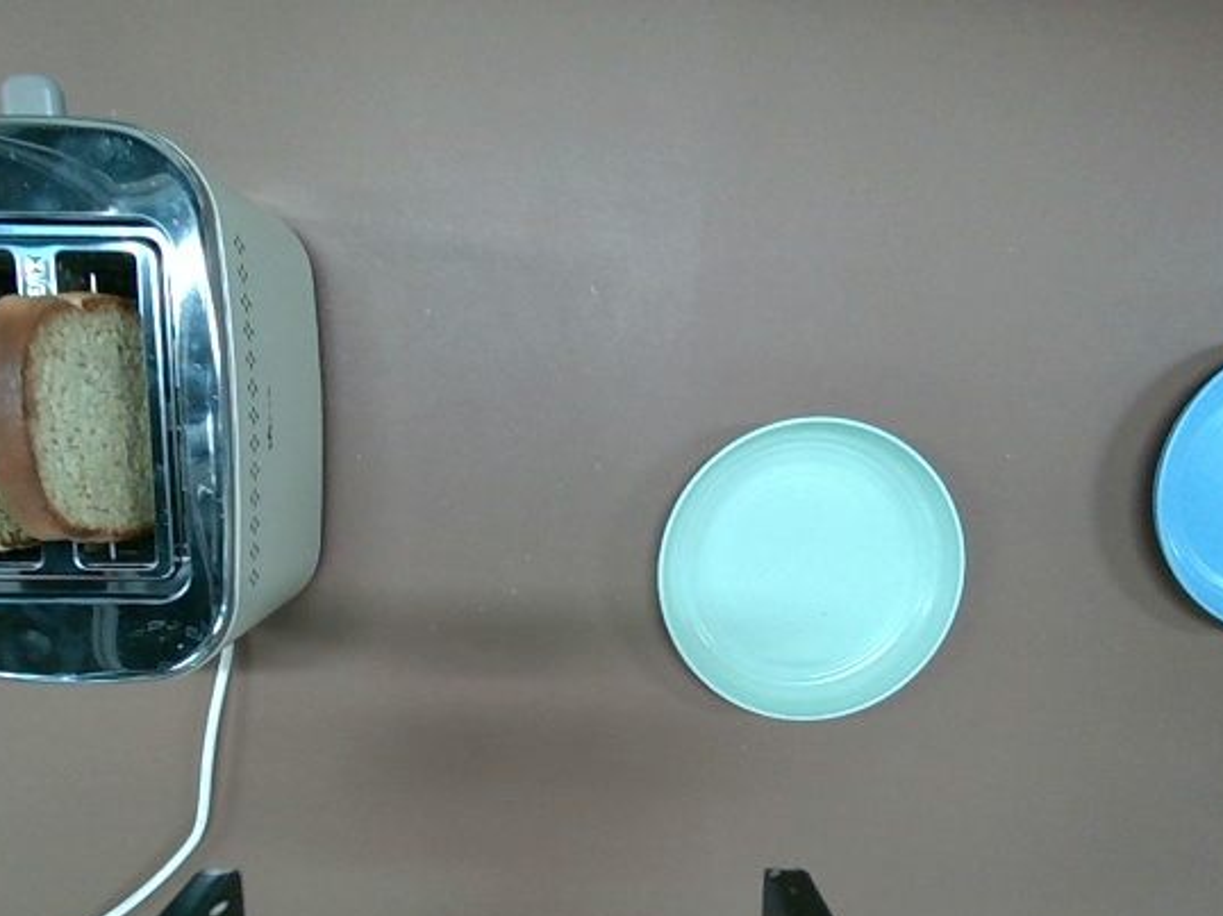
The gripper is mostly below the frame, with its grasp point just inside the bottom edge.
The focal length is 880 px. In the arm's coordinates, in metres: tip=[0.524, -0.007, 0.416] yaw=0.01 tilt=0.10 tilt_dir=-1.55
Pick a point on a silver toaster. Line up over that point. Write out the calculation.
Silver toaster: at (271, 387)
Going straight down, the gripper lands at: (545, 528)
Gap right in the image ≈ -0.136 m
Gap up in the image ≈ 0.093 m
Image right, in the arm's axes = (cos(yaw), sin(yaw)) = (cos(0.01), sin(0.01)) = (1.000, 0.010)
Image up, in the arm's axes = (-sin(yaw), cos(yaw)) = (-0.010, 1.000)
Move = gap right · image right + gap up · image up = -0.136 · (1.000, 0.010) + 0.093 · (-0.010, 1.000) = (-0.137, 0.092) m
Goal = tip + move = (0.524, -0.007) + (-0.137, 0.092) = (0.387, 0.085) m
Distance to move = √((-0.137)² + 0.092²) = 0.165 m
Lined up before the move (within 0.02 m)? 0.165 ≥ 0.02, so no
